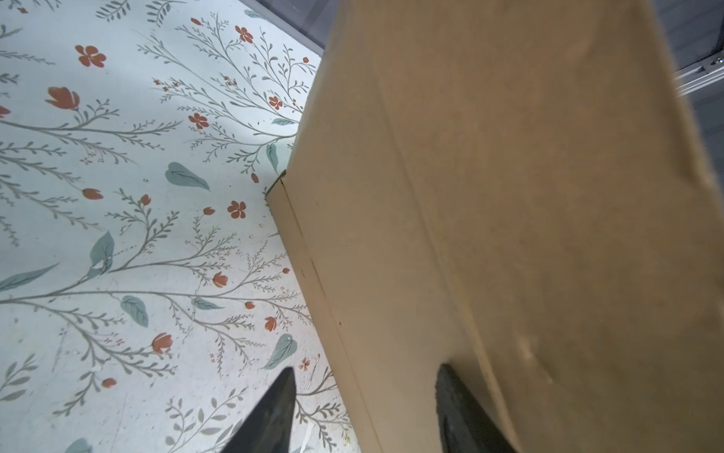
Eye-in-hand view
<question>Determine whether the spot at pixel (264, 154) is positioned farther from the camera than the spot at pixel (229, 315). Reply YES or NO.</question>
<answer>YES</answer>
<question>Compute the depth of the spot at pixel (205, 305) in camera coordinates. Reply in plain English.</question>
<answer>Its depth is about 21 centimeters.</answer>
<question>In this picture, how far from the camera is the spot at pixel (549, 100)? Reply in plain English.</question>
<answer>It's roughly 5 centimeters from the lens.</answer>
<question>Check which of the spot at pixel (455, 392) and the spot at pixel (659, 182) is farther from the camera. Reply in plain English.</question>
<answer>I think the spot at pixel (455, 392).</answer>
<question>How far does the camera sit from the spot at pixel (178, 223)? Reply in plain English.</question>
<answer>Roughly 21 centimeters.</answer>
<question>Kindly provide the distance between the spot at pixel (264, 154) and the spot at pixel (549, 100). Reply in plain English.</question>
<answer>They're about 27 centimeters apart.</answer>
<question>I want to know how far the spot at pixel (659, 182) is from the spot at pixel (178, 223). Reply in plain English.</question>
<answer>They're about 26 centimeters apart.</answer>
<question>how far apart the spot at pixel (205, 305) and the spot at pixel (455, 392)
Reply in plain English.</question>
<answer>Looks like 20 centimeters.</answer>
